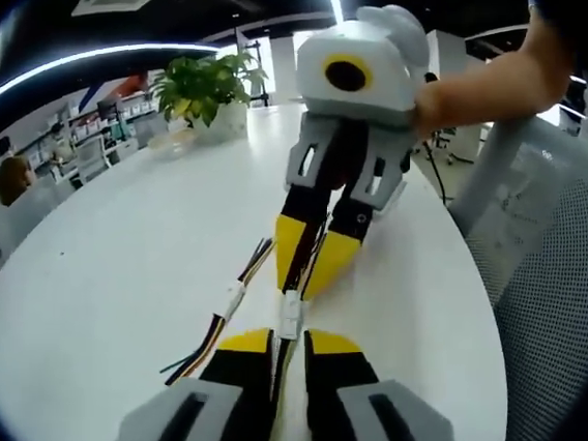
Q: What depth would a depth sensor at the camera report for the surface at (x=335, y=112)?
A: 0.139 m
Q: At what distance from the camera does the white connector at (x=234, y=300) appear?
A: 0.154 m
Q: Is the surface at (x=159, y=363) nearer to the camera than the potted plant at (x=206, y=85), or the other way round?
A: The surface at (x=159, y=363)
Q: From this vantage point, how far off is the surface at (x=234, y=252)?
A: 0.208 m
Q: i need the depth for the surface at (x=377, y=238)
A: 0.207 m
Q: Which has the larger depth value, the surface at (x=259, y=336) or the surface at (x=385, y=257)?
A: The surface at (x=385, y=257)
